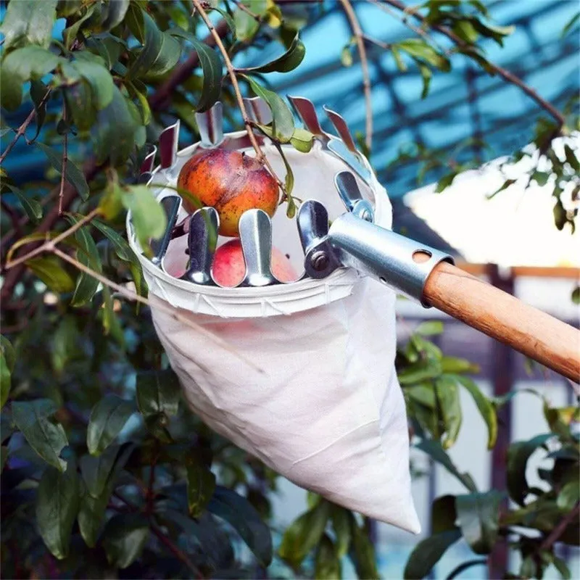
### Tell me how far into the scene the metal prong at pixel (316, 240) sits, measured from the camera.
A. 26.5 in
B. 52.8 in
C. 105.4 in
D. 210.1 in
A

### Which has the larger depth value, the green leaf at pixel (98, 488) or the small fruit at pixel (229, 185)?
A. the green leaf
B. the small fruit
A

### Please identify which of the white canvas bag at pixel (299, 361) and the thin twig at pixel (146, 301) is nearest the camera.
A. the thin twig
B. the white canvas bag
A

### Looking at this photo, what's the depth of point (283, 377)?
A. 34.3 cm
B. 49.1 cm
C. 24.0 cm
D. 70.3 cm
D

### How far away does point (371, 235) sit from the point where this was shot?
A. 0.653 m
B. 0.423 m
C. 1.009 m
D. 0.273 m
A

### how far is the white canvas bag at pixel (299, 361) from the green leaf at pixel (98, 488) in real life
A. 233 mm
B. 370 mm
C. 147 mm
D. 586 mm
A

